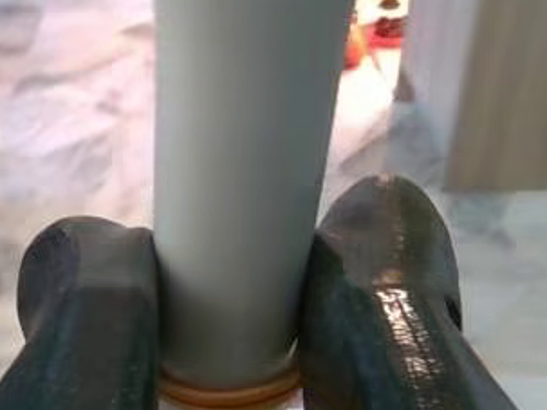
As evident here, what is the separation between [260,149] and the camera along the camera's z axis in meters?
0.079

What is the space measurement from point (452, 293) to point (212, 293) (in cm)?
2.8

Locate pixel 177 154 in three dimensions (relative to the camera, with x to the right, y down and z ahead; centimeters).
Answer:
(-1.1, -0.6, 8.1)

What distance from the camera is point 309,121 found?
0.081 m

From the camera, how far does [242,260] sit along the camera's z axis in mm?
87

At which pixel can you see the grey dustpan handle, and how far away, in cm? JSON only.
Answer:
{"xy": [231, 125], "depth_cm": 7.7}

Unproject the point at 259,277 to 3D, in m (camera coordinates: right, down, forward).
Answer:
(-0.002, 0.009, 0.088)

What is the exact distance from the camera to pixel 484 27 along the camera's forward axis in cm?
130.0

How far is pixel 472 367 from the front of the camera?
0.079m

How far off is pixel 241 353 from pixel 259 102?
0.112 feet

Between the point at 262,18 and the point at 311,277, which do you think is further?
the point at 311,277

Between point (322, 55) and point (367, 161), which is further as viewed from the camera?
point (367, 161)

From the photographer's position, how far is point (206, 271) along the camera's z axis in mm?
87

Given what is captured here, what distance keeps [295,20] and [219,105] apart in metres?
0.011

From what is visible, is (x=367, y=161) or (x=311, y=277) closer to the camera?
(x=311, y=277)

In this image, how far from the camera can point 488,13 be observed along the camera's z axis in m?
1.285

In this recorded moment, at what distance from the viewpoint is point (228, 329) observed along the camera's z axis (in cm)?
9.1
